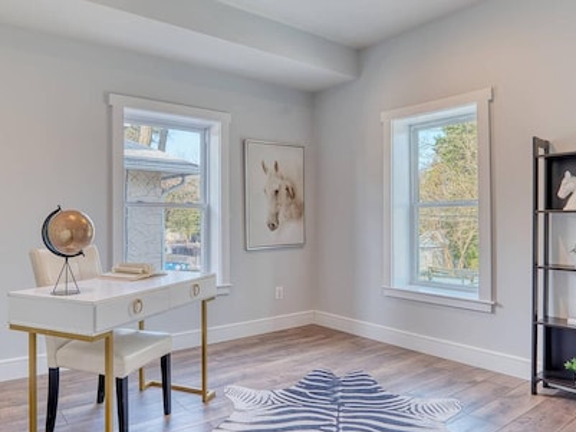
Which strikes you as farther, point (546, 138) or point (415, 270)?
point (415, 270)

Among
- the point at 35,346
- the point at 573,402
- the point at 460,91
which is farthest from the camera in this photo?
the point at 460,91

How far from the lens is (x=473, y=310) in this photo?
3.66 meters

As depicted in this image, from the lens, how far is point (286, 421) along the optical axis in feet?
8.43

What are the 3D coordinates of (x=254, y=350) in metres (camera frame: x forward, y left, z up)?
(3.95, 0.29, -1.15)

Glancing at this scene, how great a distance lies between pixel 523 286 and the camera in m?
3.38

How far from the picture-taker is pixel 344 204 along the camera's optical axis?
4.70 metres

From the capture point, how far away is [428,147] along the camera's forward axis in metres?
4.16

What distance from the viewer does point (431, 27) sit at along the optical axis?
12.8ft

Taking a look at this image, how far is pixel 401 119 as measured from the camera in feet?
13.6

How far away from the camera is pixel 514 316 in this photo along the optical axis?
11.2ft

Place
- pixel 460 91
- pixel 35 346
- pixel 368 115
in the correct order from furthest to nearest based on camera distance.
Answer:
pixel 368 115 > pixel 460 91 > pixel 35 346

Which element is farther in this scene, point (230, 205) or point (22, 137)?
point (230, 205)

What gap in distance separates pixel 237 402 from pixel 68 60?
2.71m

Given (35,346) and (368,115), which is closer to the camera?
(35,346)

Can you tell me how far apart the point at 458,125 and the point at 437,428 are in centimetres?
242

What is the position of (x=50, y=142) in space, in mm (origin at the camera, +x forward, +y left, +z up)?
(3305, 1735, 536)

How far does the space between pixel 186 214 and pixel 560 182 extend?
9.52 feet

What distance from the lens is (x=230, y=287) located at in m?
4.31

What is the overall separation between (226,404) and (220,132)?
7.87 ft

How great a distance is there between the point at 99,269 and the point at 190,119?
176cm

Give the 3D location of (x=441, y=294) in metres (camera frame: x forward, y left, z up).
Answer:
(3.87, -1.25, -0.65)

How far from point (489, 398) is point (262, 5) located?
3.19 metres
